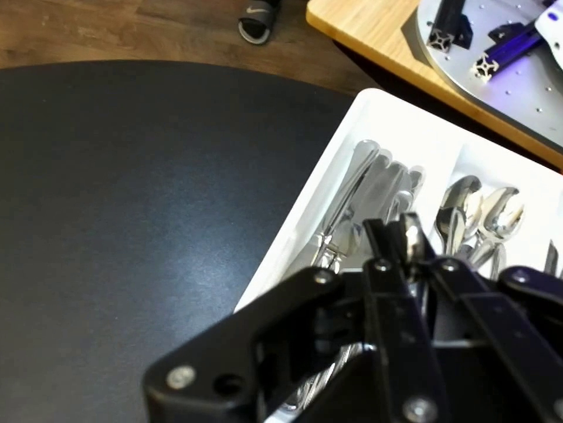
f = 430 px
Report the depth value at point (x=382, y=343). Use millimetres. 86 mm.
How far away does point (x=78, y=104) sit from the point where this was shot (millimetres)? 395 mm.
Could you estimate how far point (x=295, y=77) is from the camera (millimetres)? 1419 mm.
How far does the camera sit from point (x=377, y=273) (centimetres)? 12.3 cm.
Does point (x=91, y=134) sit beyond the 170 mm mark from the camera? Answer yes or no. Yes.
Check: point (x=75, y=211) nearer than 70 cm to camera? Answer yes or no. Yes.
